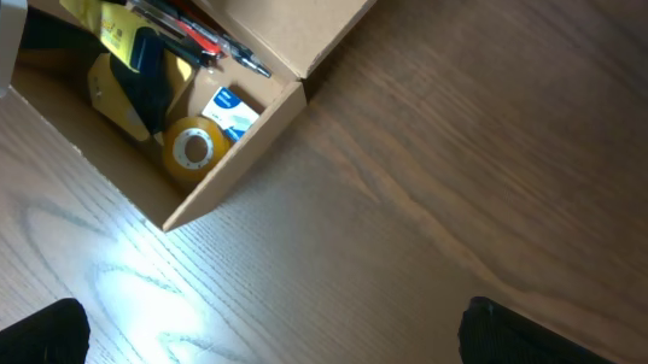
The side-to-side move that centers the gripper on the box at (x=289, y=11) is 11 mm to the right.
The lateral offset of the tape roll from the gripper fingertips is 61 mm to the left.
The approach-axis offset between the TCP and the tape roll is 249 mm.
The axial distance from the jaws to the box is 187 mm.
